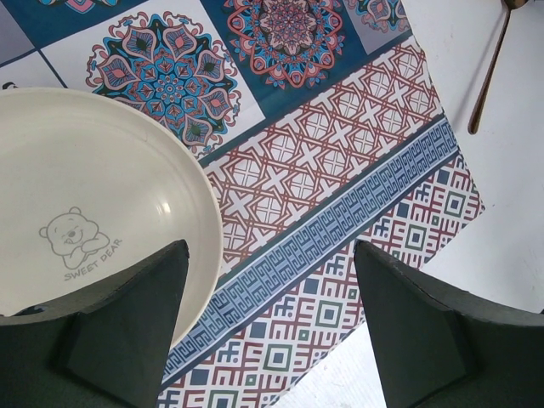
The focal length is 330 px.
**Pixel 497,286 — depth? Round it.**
Seen from the camera, pixel 497,286 lies at a depth of 16 inches.

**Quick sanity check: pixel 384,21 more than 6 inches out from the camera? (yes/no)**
Yes

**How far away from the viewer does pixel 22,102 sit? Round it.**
Seen from the camera, pixel 22,102 lies at a depth of 8 inches.

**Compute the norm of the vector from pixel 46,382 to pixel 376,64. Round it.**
Measured point to point, pixel 46,382 and pixel 376,64 are 13 inches apart.

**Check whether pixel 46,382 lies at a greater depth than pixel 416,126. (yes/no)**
No

